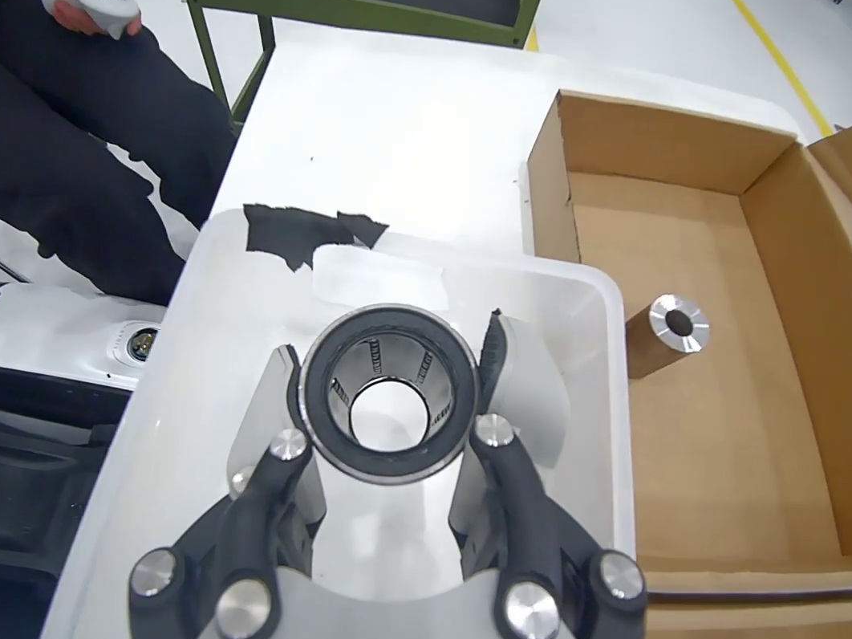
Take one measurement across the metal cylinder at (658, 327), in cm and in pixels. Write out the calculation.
Actual span ≈ 3.6 cm
Opposite edges: (648, 306), (674, 361)
Span in pixels = √((674 − 648)² + (361 − 306)²) = 61 px
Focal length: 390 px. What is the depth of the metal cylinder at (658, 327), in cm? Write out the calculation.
Distance = focal length × actual span ÷ span in pixels = 390 × 3.6 ÷ 61 = 23.0 cm
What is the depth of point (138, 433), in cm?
14.9
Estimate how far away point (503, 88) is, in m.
0.375
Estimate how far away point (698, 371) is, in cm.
26.2
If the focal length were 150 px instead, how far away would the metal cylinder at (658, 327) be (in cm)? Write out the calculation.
Distance = focal length × actual span ÷ span in pixels = 150 × 3.6 ÷ 61 = 8.9 cm
